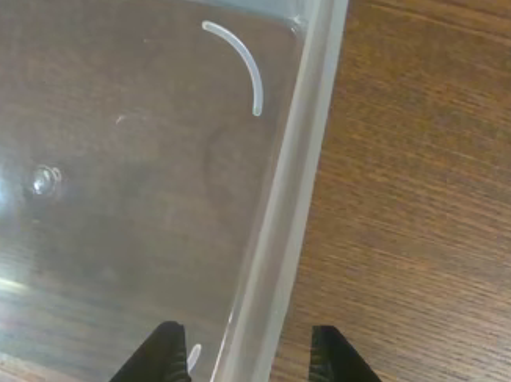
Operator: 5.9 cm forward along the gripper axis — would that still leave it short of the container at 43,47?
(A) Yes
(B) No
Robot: A
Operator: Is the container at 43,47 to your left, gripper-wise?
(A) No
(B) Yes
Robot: B
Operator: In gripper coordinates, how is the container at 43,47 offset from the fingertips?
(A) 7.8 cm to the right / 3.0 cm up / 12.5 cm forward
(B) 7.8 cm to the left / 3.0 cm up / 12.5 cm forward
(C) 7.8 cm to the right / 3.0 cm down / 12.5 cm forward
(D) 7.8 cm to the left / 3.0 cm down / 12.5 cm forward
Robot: B
